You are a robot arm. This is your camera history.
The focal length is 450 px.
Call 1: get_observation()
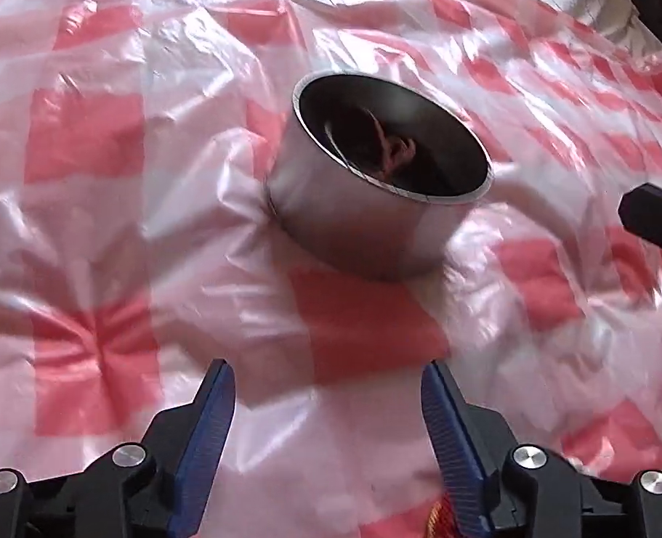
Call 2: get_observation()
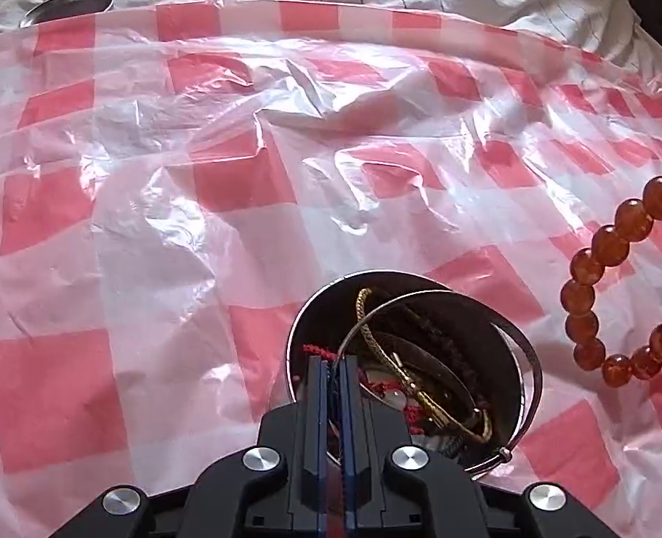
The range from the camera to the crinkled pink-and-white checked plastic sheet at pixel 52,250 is 0.183m.
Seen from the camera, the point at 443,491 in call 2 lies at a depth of 0.071m.
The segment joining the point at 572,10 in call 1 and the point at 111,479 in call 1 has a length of 0.887m.
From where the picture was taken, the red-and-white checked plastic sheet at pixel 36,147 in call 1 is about 0.160m away.
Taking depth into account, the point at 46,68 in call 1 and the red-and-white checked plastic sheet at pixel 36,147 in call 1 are 0.061m apart.
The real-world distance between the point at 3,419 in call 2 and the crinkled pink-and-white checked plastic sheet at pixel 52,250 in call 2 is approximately 0.084m.
